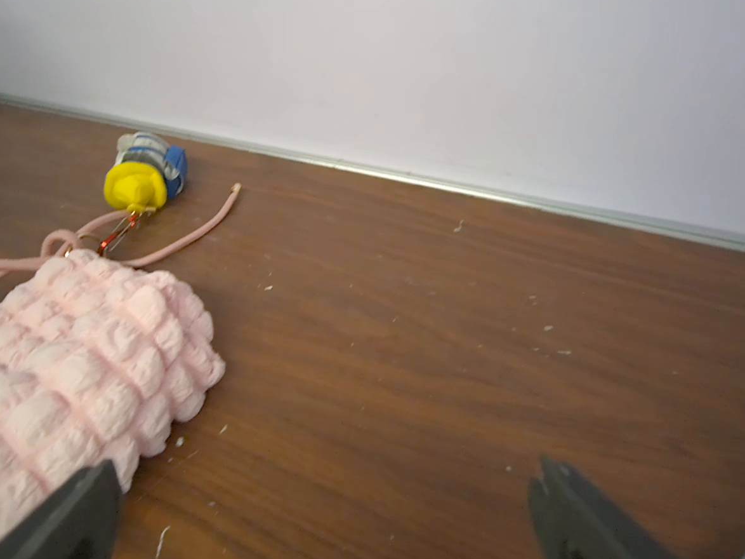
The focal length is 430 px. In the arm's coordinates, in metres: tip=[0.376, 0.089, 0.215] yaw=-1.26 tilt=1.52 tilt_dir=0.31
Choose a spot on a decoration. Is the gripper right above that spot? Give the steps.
Decoration: pixel (146, 176)
Going straight down, the gripper lands: below the picture
Error right in the picture ≈ -0.178 m
Error up in the picture ≈ 0.358 m
Picture right, in the arm's axes = (cos(yaw), sin(yaw)) = (cos(-1.26), sin(-1.26)) = (0.306, -0.952)
Picture up, in the arm's axes = (-sin(yaw), cos(yaw)) = (0.952, 0.306)
Move = error right * picture right + error up * picture up = -0.178 * (0.306, -0.952) + 0.358 * (0.952, 0.306) = (0.286, 0.279) m
Goal = tip + move = (0.376, 0.089) + (0.286, 0.279) = (0.662, 0.368) m
Distance to move = sqrt(0.286^2 + 0.279^2) = 0.400 m
Lined up (within 0.02 m)? 0.400 >= 0.02, so no
